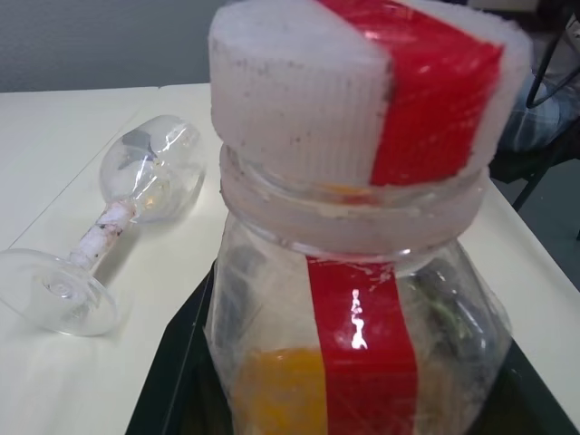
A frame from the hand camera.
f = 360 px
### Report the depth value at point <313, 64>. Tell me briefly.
Roughly 0.072 m from the viewpoint.

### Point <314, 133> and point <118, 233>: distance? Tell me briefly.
Somewhere around 0.220 m.

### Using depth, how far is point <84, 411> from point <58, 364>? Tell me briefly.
About 0.039 m.

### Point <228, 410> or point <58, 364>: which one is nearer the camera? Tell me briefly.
point <228, 410>

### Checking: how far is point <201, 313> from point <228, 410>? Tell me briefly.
About 0.019 m apart.

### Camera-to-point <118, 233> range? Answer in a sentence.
That's 0.254 m.

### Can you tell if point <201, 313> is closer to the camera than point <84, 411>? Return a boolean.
true

